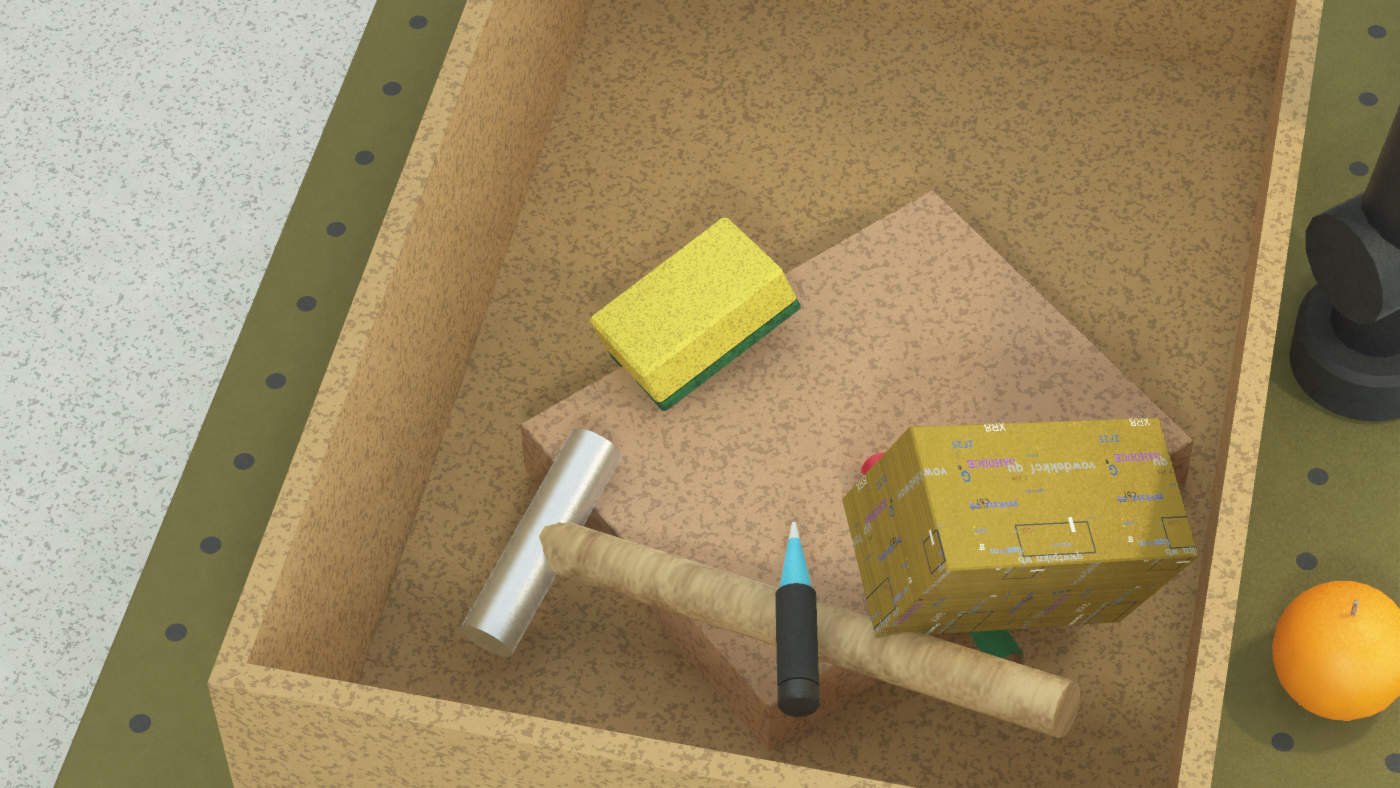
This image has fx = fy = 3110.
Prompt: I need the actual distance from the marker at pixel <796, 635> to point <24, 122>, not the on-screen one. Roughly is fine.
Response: They're about 5 feet apart.

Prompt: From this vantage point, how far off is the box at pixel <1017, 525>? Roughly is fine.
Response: I'd say 4 feet.

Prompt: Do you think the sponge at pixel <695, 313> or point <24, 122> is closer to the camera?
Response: The sponge at pixel <695, 313> is in front.

